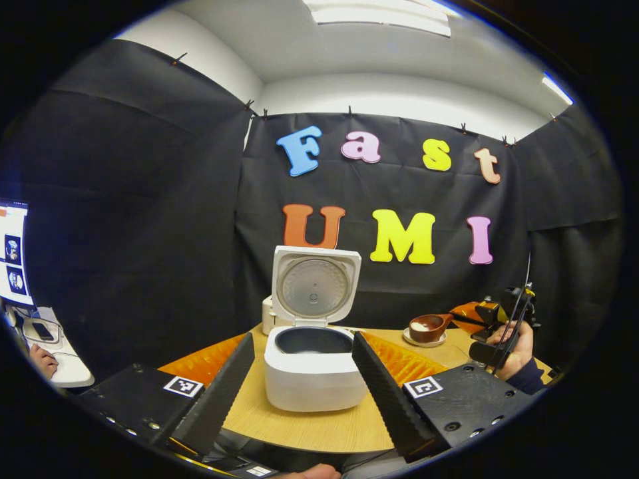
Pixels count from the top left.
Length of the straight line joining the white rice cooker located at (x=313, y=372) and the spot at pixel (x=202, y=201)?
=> About 0.838 m.
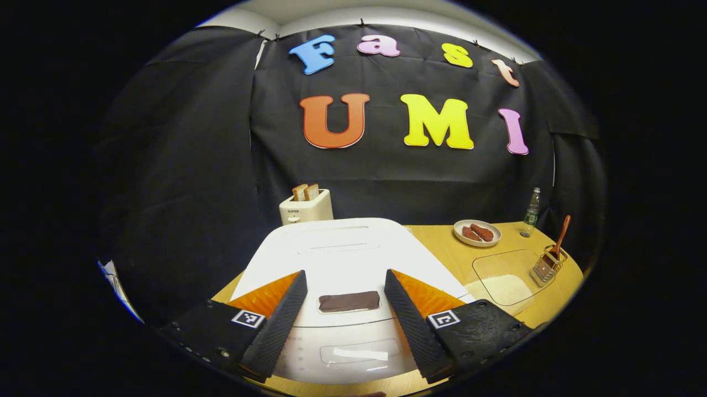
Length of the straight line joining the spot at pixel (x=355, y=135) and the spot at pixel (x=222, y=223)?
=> About 0.675 m.
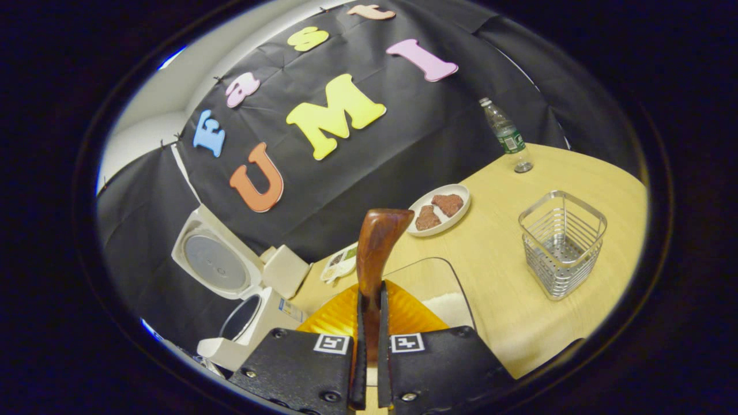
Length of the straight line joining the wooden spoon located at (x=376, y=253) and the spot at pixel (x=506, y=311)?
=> About 0.217 m.
